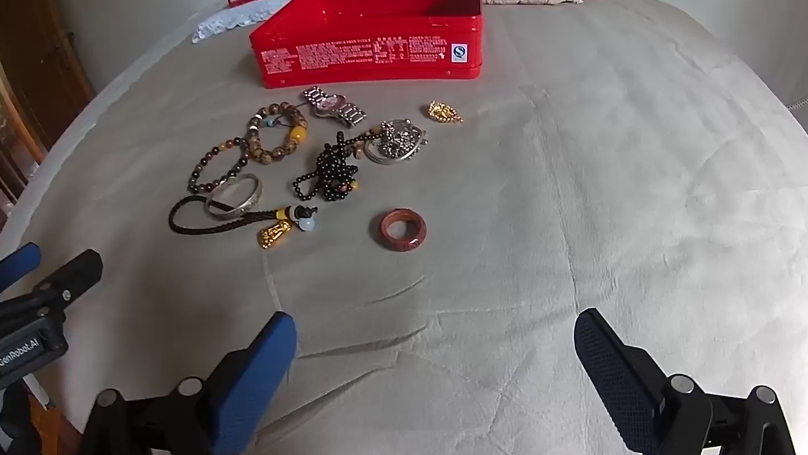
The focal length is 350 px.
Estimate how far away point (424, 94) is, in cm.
31.4
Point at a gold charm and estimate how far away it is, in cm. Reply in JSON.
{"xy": [442, 113], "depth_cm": 28.7}
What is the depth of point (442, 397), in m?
0.153
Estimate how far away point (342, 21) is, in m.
0.475
